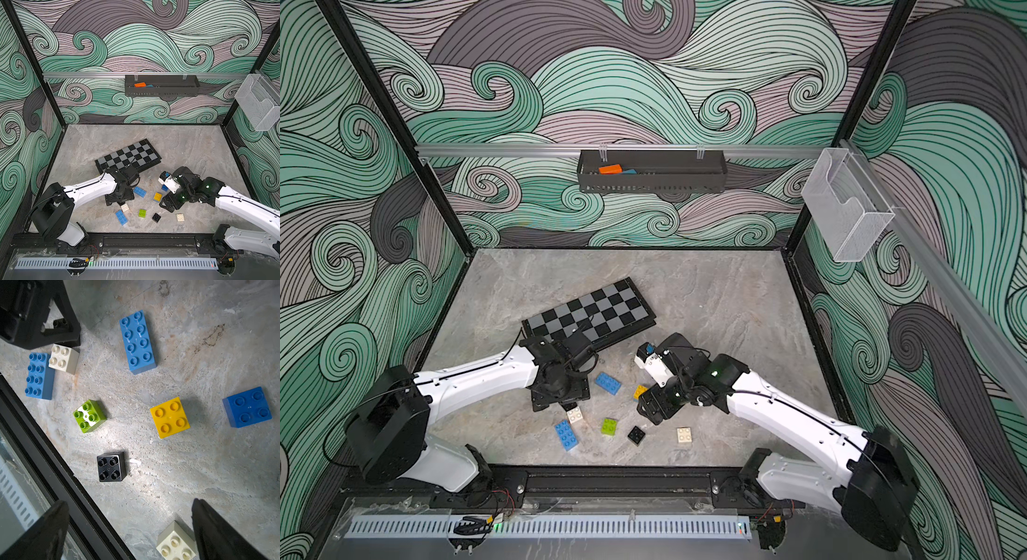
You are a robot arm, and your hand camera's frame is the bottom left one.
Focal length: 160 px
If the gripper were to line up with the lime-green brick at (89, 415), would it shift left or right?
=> left
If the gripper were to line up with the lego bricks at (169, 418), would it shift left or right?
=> right
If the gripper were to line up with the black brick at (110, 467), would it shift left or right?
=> left
